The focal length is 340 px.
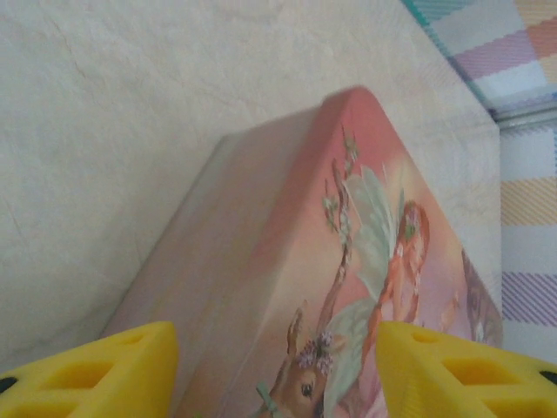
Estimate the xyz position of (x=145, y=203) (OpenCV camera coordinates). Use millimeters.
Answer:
(-60, -3, 159)

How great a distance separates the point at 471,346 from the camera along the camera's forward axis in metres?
0.073

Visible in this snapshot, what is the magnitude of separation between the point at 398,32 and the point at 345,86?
5.20 inches

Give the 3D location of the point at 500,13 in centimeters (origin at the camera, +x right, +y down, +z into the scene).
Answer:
(28.0, -24.3, 41.7)

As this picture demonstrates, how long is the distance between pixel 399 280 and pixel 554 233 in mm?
633

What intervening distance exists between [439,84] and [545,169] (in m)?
0.360

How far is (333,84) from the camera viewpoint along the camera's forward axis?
10.64 inches

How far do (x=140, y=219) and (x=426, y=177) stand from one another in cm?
33.2

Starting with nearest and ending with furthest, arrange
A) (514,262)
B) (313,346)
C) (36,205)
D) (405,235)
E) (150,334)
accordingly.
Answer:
(150,334) → (313,346) → (36,205) → (405,235) → (514,262)

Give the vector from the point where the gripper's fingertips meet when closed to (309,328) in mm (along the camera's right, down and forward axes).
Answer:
(10, 1, 12)

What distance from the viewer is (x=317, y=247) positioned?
11.0cm

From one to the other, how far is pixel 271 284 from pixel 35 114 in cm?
11.3

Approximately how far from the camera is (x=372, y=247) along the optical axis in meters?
0.131

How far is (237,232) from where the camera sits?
0.123 metres

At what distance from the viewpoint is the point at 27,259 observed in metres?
0.126

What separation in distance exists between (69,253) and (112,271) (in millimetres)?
19

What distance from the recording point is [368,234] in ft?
0.427

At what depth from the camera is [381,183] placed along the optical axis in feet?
0.457

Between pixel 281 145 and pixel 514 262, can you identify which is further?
pixel 514 262

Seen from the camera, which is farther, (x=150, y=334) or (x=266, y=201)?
(x=266, y=201)

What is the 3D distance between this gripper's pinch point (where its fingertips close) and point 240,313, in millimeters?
13

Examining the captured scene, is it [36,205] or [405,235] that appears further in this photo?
[405,235]

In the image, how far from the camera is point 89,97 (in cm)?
14.5

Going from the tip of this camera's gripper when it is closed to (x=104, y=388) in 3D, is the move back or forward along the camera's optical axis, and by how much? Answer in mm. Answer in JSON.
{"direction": "back", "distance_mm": 34}

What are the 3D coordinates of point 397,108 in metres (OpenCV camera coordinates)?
(0.125, -0.103, 0.345)

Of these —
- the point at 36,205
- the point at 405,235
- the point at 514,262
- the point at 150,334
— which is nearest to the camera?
the point at 150,334

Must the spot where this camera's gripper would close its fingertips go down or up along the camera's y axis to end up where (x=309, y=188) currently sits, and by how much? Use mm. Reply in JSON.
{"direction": "up", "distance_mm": 42}
